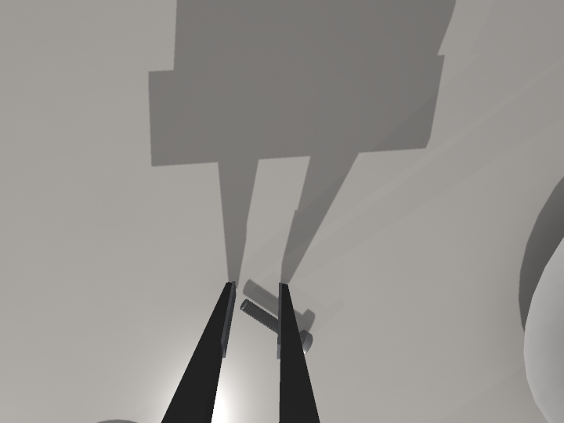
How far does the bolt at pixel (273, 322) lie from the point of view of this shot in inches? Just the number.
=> 6.4
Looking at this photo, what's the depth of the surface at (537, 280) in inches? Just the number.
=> 6.9
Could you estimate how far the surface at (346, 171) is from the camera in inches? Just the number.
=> 6.2
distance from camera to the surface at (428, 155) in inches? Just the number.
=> 6.2
